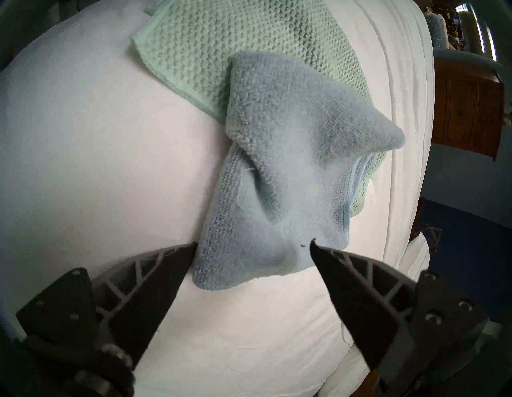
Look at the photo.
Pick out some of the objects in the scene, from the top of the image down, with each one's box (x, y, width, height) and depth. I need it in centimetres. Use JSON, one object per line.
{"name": "light green towel", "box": [133, 0, 238, 123], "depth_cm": 9.5}
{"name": "light blue cloth", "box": [192, 52, 213, 238], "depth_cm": 11.9}

